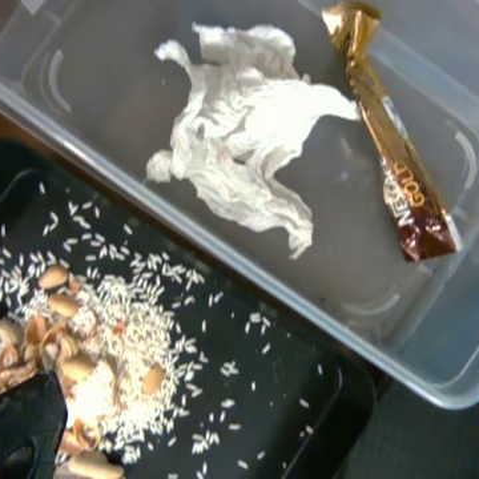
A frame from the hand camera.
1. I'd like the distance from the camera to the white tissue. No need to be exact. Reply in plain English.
It's roughly 0.24 m from the lens.
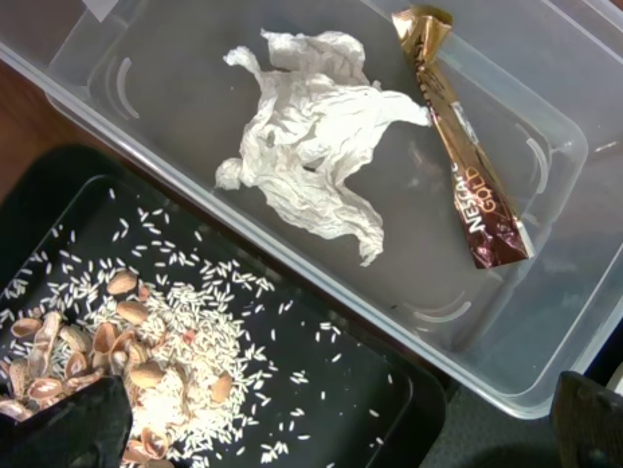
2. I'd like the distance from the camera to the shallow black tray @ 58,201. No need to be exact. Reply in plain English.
It's roughly 0.27 m from the lens.
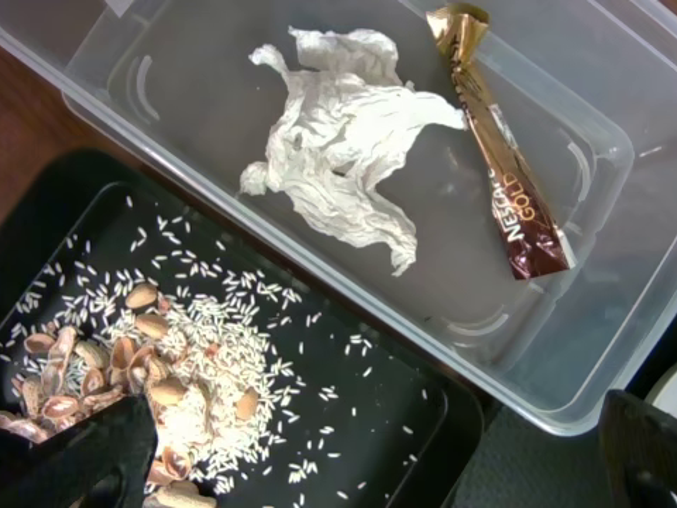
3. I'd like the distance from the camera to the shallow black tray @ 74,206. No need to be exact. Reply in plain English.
It's roughly 0.26 m from the lens.
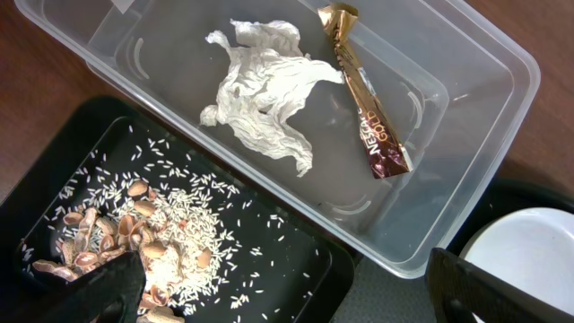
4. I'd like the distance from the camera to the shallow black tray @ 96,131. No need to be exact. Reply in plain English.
It's roughly 0.27 m from the lens.
